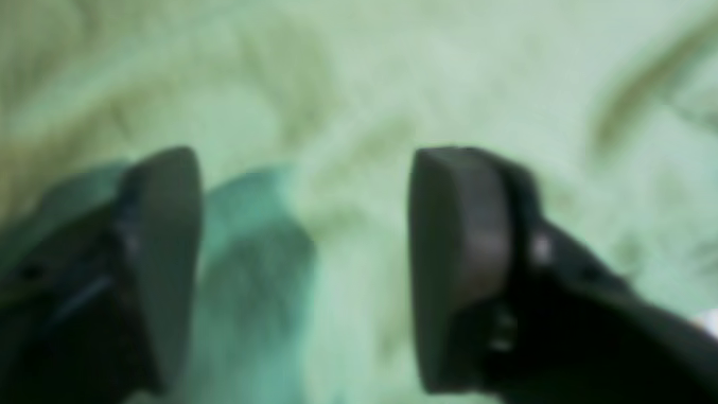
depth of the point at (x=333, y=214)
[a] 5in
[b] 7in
b
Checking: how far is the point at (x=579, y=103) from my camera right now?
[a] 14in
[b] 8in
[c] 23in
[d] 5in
b
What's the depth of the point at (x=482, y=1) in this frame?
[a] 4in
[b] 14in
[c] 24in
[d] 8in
d
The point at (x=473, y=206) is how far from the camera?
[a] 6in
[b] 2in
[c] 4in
c
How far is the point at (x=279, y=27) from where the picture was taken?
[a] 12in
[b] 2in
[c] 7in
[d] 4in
c
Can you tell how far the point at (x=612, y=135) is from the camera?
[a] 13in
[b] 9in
b
